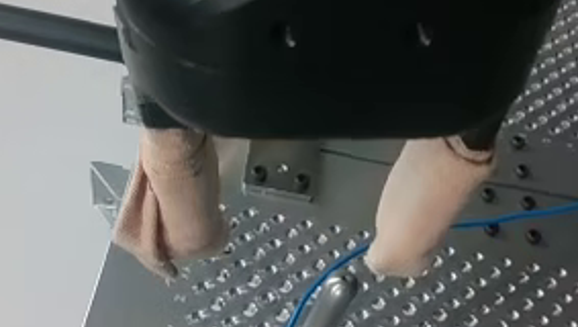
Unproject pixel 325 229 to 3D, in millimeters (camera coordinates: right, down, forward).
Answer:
(25, 45, 421)

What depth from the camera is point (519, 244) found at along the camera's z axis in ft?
1.46

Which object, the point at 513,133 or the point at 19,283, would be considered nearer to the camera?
the point at 19,283

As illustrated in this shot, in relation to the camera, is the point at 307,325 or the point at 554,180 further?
the point at 554,180

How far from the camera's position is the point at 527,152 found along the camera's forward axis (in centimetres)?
50.6

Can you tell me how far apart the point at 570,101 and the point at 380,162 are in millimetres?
205

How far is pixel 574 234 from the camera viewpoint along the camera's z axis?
0.46 metres

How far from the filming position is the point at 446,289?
40.9cm

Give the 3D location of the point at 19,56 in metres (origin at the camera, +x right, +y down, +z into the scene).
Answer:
(-0.248, -0.099, 0.572)

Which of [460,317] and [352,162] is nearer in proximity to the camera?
[460,317]

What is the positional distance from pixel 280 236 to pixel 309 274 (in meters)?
0.03

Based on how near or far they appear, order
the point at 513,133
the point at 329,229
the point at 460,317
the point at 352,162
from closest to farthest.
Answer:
the point at 460,317
the point at 329,229
the point at 352,162
the point at 513,133

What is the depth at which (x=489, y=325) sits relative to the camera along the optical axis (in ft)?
1.30

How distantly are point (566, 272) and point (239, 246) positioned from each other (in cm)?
22.9

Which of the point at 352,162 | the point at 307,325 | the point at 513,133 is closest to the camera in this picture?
the point at 307,325

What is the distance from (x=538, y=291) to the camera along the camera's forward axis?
1.389 ft

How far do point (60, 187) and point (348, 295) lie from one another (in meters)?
0.35

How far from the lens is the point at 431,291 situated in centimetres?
40.6

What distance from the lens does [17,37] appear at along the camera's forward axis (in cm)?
53.1

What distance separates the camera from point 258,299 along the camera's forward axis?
37.8 centimetres

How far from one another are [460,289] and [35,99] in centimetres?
38.4

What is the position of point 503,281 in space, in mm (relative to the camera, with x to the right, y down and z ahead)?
(145, 80, 422)

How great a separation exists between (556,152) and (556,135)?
0.062 feet
